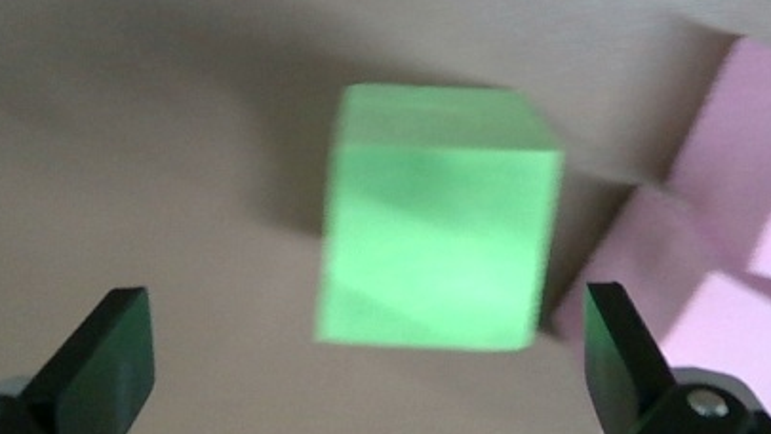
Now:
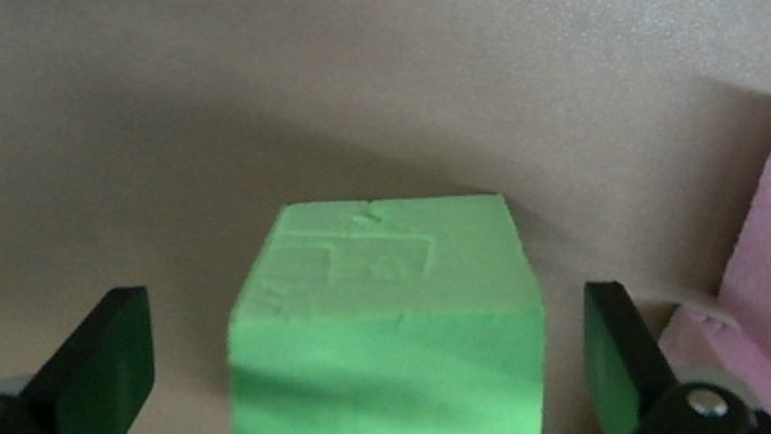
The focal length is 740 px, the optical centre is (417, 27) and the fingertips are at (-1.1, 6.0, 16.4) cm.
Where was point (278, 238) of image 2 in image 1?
[353, 104]
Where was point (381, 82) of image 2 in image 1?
out of view
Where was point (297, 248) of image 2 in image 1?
[369, 111]
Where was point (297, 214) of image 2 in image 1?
[364, 90]
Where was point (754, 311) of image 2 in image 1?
[691, 188]
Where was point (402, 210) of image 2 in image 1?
[444, 93]
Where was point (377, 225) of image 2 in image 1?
[426, 102]
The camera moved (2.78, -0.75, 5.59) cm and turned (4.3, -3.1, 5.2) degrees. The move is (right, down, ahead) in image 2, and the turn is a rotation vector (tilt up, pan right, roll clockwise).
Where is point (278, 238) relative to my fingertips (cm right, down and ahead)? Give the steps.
Same point in image 1: (353, 104)
Lens distortion: small
With the camera's turn undone = (353, 104) rotated by (-4.3, 3.1, -5.2) degrees = (402, 164)
Parallax in x = 402 - 278 = 124 px
Pixels from centre = 402 - 417 = -15 px
Depth = (focal length * move right - pixels from centre * move ahead) / parallax = (740 * 2.78 - (-15) * 5.59) / 124 = (2057.2 - (-83.85)) / 124 = 2141.05 / 124 = 17.3 cm
Right of the camera = (x - centre x) * depth / focal length = (278 - 417) * 17.3 / 740 = -3.2 cm
Down from the camera = (y - centre y) * depth / focal length = (238 - 27) * 17.3 / 740 = 4.9 cm
From the fingertips = (right, down, depth) - fingertips = (-3.2, 4.9, 17.3) - (-1.1, 6.0, 16.4) = (-2.1, -1.1, 0.9) cm
Would closing now pinch that exact spot? maybe
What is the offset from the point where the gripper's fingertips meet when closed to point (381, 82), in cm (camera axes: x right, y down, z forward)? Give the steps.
Same point in image 1: out of view, so can't triangulate
Depth ≈ 19.1 cm
Right of the camera = (x - centre x) * depth / focal length = (381 - 417) * 19.1 / 740 = -0.9 cm
Down from the camera = (y - centre y) * depth / focal length = (82 - 27) * 19.1 / 740 = 1.4 cm
From the fingertips = (right, down, depth) - fingertips = (-0.9, 1.4, 19.1) - (-1.1, 6.0, 16.4) = (0.2, -4.6, 2.7) cm
Would closing now pinch that exact spot? no
